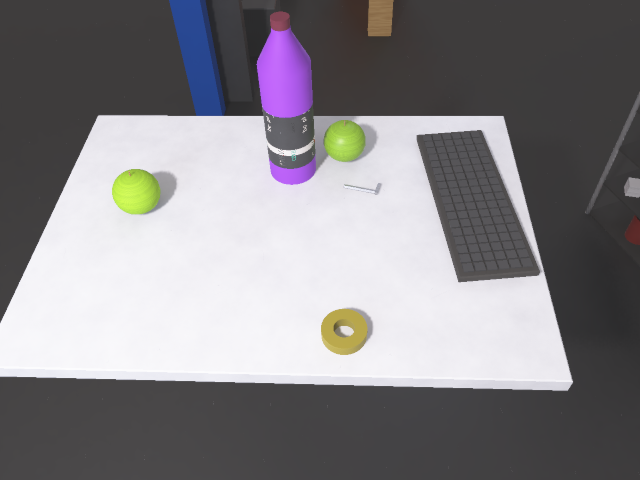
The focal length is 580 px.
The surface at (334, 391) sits 1.6 metres from the camera.
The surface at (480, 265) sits 0.9 metres from the camera.
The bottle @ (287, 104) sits 1.0 metres from the camera.
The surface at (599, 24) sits 2.9 metres from the camera.
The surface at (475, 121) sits 1.2 metres from the camera.
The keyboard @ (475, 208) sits 1.0 metres from the camera.
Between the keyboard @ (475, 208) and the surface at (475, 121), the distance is 0.3 metres.
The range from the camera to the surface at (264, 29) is 2.7 metres.
